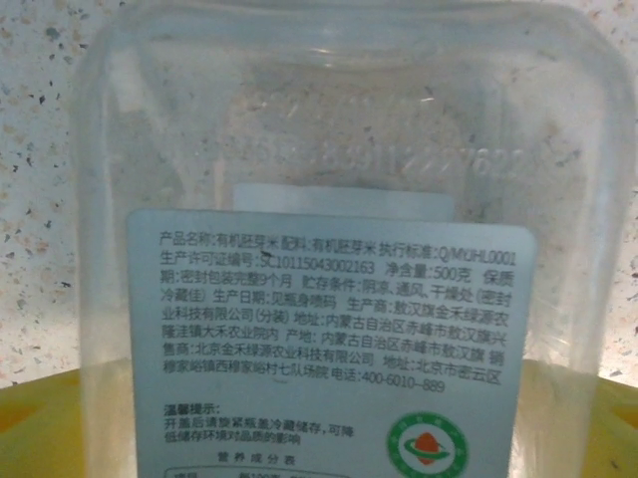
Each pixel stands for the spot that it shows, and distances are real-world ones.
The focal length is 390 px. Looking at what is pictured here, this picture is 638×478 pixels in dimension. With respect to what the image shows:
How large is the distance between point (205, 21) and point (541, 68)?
8.8 cm

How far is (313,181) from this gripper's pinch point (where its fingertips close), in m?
0.05

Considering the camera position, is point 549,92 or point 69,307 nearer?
point 549,92

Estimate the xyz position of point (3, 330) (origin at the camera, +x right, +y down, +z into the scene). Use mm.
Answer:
(-101, 29, 123)

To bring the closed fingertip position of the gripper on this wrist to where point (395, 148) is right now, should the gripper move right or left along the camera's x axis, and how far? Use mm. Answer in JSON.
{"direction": "right", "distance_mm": 19}

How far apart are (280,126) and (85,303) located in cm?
8.1

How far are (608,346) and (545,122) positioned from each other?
64mm

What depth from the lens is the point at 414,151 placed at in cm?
10.3

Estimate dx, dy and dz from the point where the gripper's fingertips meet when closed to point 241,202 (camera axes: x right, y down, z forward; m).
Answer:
(-0.023, -0.044, 0.017)

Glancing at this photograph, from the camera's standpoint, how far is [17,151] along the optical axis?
0.370 ft

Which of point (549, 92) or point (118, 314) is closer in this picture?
point (549, 92)

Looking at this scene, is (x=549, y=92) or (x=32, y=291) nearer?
(x=549, y=92)

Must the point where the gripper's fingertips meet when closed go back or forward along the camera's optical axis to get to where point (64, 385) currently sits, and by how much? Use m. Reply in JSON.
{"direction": "back", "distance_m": 0.017}

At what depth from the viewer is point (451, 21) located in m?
0.10

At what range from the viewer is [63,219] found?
0.12 m

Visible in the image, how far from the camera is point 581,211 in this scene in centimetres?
10.2

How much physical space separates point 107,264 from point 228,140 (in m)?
0.05

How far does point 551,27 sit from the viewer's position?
95mm

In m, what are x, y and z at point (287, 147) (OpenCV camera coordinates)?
(-0.009, -0.025, 0.106)

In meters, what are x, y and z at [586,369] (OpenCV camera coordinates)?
(0.076, 0.037, 0.109)

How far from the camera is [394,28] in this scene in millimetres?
99

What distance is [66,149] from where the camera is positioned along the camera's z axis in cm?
11.2

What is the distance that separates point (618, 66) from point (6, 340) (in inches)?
7.59

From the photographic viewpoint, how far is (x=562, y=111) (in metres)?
0.10
